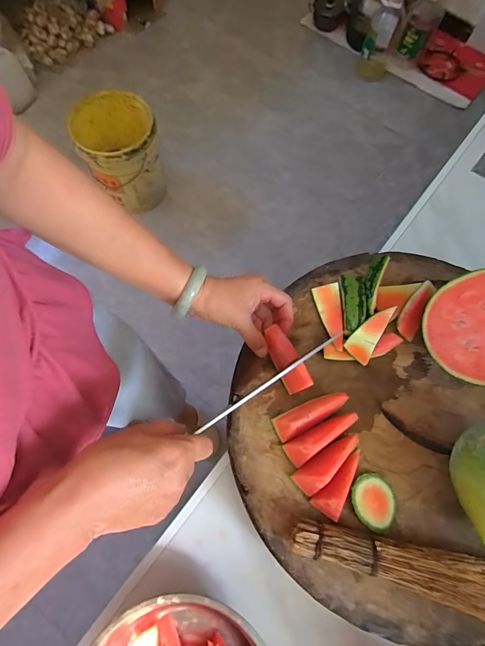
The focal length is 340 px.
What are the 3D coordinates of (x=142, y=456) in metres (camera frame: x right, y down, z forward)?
(-0.080, 0.107, 0.272)

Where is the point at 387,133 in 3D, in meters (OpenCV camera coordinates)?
(0.683, -0.896, 1.611)

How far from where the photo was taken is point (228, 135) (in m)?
1.560

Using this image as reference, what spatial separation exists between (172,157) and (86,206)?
1329 millimetres

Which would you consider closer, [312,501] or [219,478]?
[312,501]

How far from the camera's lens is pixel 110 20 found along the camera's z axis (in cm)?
171.1

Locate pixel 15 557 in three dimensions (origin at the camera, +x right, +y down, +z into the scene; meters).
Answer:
(-0.145, 0.150, 0.218)

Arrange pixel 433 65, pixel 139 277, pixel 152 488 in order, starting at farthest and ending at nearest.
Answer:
1. pixel 433 65
2. pixel 139 277
3. pixel 152 488

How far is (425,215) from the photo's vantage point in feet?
2.110

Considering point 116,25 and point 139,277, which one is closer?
point 139,277

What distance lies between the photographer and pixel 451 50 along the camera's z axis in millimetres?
1677

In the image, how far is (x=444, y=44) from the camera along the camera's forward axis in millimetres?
1669

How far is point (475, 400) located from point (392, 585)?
248 millimetres

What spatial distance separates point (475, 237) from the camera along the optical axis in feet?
2.072

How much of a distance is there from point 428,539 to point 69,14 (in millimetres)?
2414

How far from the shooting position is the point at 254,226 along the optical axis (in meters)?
1.501

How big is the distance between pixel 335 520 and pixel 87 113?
150.9cm

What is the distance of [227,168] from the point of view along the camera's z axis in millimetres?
1523

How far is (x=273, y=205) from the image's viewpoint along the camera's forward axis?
56.91 inches

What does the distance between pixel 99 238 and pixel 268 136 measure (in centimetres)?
146.8

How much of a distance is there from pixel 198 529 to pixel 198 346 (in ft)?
2.747

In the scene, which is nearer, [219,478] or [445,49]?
[219,478]

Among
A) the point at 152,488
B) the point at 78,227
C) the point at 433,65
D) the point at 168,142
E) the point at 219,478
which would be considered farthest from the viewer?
the point at 433,65
